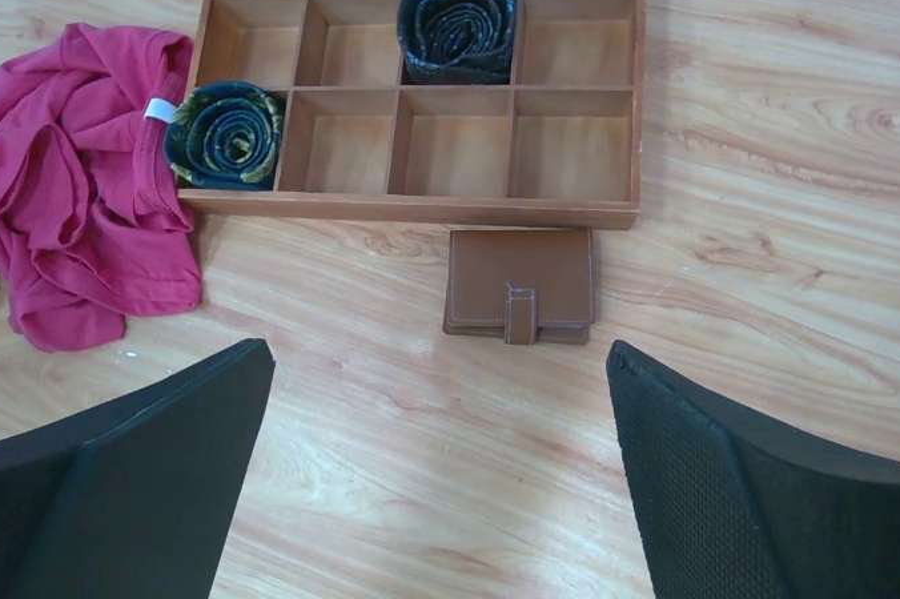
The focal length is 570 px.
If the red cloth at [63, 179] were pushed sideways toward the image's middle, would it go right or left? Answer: right
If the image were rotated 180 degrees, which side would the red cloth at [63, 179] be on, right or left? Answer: right
